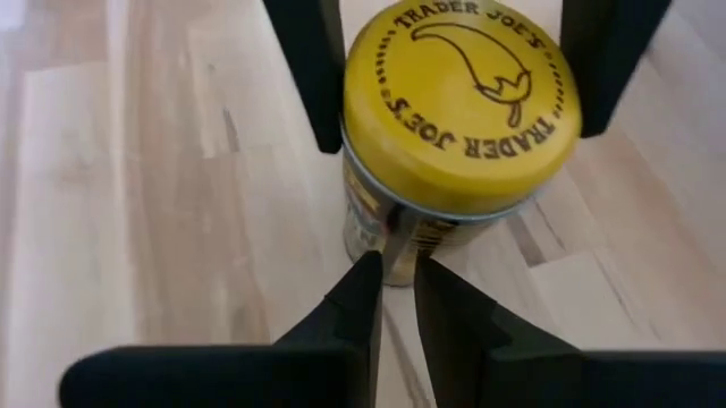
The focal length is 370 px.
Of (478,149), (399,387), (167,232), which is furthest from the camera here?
(167,232)

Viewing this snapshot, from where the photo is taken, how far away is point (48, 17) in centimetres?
21.9

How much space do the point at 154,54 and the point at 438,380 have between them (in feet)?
0.748

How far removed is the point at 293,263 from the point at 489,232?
94 millimetres

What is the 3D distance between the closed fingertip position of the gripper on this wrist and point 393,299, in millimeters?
57

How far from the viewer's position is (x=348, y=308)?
7.0cm

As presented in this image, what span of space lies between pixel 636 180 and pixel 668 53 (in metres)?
0.103

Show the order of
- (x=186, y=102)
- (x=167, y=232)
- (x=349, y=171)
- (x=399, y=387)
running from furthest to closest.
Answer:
(x=186, y=102) → (x=167, y=232) → (x=399, y=387) → (x=349, y=171)

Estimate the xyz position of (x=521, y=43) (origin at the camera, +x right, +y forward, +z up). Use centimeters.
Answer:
(3.2, 7.5, 3.4)

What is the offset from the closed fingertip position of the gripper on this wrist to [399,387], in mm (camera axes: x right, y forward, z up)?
(4, 39, -55)

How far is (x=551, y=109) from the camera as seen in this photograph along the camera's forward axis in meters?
0.069

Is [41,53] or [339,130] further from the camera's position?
[41,53]

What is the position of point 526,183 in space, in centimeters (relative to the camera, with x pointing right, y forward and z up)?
(2.9, 6.5, 0.4)

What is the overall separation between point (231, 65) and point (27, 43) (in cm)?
11.9

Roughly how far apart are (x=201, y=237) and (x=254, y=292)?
3.7cm

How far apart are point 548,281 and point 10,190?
0.258 m

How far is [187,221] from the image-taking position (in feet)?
0.565

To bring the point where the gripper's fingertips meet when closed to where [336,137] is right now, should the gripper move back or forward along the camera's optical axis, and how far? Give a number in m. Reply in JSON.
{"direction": "back", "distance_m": 0.027}

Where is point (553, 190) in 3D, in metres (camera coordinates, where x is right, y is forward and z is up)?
(0.096, 0.186, 0.008)

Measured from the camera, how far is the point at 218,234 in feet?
0.559

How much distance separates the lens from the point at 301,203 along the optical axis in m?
0.178

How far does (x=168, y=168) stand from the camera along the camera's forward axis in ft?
0.599

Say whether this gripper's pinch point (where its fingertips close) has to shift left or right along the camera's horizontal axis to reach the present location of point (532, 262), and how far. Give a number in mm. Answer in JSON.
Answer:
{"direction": "right", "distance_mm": 68}

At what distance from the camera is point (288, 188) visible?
0.594ft

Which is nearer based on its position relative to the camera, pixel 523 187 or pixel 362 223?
pixel 523 187

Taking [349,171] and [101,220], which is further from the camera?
[101,220]

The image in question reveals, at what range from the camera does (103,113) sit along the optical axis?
0.636 feet
